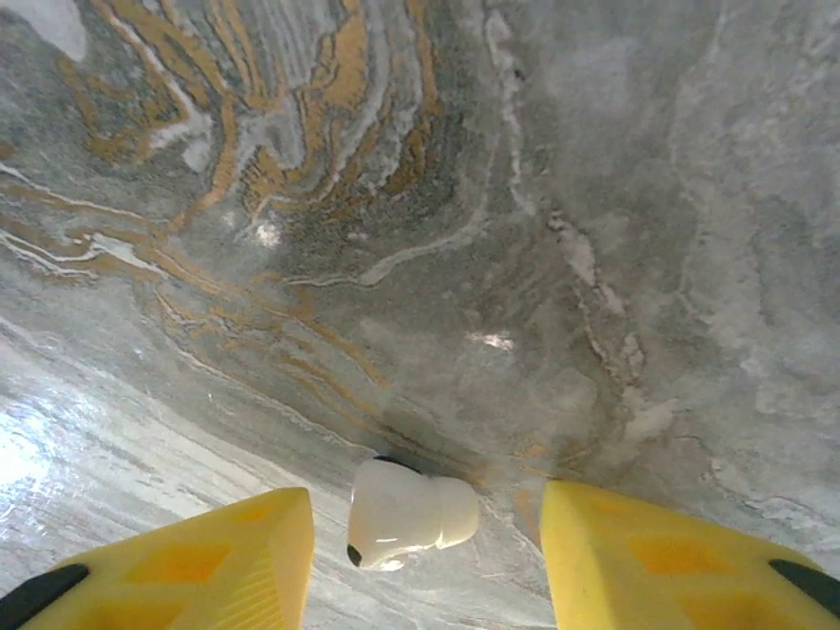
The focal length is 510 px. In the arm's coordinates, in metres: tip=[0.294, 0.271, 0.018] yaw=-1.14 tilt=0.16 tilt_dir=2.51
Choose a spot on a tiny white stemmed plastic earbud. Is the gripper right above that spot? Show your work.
Tiny white stemmed plastic earbud: pixel (407, 511)
Where the gripper would land: (428, 509)
Error right in the image ≈ -0.003 m
Error up in the image ≈ 0.008 m
Image right, in the arm's axes = (cos(yaw), sin(yaw)) = (cos(-1.14), sin(-1.14)) = (0.418, -0.909)
Image up, in the arm's axes = (-sin(yaw), cos(yaw)) = (0.909, 0.418)
Move = error right * image right + error up * image up = -0.003 * (0.418, -0.909) + 0.008 * (0.909, 0.418) = (0.006, 0.006) m
New position = tip + move = (0.294, 0.271) + (0.006, 0.006) = (0.300, 0.277) m
Distance to move = sqrt(0.006^2 + 0.006^2) = 0.008 m
Lined up (within 0.02 m)? 0.008 < 0.02, so yes
